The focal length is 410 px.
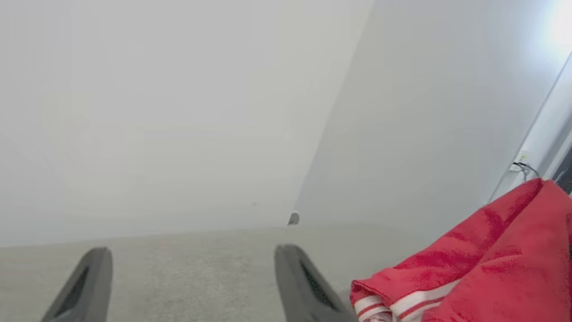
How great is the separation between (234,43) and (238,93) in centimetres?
6.9

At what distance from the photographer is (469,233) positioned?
40.1cm

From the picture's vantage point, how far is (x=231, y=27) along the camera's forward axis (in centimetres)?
52.3

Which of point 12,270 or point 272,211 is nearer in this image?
point 12,270

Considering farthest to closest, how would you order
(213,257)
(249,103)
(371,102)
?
1. (371,102)
2. (249,103)
3. (213,257)

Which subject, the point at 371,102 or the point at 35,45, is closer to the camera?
the point at 35,45

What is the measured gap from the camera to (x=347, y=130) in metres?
0.773

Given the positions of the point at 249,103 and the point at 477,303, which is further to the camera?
the point at 249,103

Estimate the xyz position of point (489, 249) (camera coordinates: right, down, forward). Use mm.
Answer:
(168, 76, 378)

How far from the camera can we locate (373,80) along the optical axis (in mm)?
759

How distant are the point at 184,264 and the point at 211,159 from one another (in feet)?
0.871

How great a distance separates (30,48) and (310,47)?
387 mm

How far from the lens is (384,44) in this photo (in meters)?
0.740

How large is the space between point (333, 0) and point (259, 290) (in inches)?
17.42

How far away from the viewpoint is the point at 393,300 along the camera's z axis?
355 millimetres

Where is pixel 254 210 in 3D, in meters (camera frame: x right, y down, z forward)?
(-0.052, 0.083, 0.695)

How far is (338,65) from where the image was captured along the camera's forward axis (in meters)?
0.690

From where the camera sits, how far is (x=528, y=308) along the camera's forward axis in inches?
13.22

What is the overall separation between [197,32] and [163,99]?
90 millimetres

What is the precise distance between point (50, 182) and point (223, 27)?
282mm

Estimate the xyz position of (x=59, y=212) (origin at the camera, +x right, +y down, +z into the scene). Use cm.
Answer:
(-27.0, 6.0, 44.9)

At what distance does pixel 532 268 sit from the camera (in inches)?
13.86

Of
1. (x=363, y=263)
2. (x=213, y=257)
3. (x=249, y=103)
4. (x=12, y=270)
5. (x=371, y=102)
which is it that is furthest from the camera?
(x=371, y=102)
